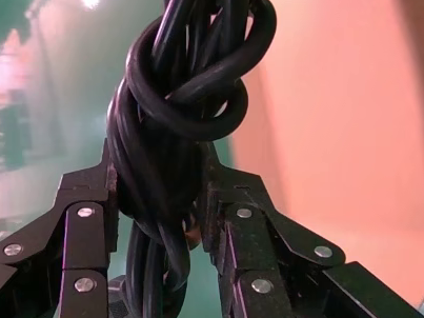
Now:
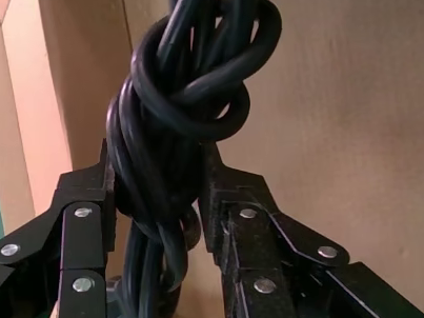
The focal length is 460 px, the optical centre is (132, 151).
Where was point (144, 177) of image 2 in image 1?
moved
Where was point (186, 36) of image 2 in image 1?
moved
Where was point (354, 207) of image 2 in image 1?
out of view
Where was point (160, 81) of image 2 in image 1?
moved
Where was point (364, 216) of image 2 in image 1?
out of view
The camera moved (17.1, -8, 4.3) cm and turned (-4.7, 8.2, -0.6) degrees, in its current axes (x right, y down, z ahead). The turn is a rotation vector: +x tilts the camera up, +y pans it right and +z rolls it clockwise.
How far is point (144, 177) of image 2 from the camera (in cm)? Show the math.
Match in image 1: it moved, so can't triangulate
Estimated depth ≈ 14.0 cm
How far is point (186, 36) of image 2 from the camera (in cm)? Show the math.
Match in image 1: it moved, so can't triangulate
Estimated depth ≈ 13.0 cm
